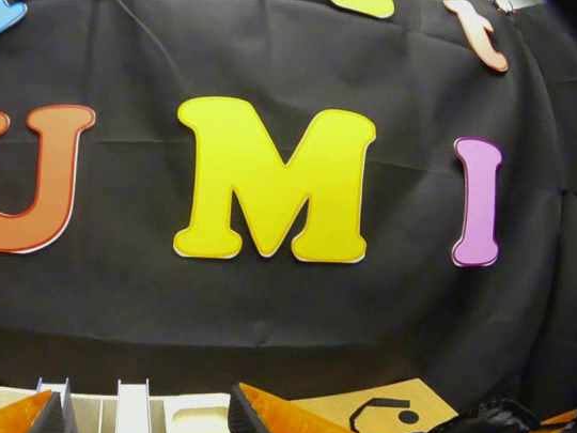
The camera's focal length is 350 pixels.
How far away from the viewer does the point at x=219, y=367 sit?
Maybe 21.3 inches.
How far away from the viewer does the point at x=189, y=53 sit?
Maybe 19.2 inches.
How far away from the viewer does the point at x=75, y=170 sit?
Maybe 16.9 inches.
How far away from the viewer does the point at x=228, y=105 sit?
Maybe 20.1 inches.
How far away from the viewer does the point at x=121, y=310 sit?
Maybe 18.6 inches.
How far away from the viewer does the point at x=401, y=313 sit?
Maybe 25.3 inches.
